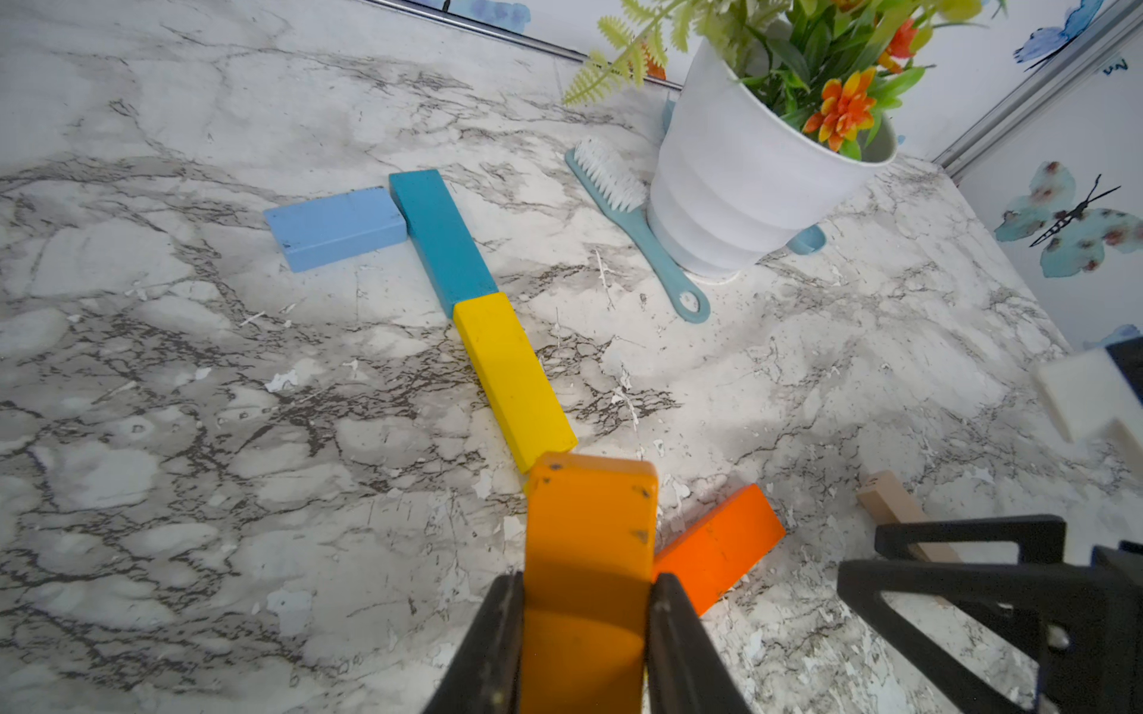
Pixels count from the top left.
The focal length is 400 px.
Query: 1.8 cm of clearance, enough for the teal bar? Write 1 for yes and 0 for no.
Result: 0
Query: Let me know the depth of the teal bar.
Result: 22.6 cm
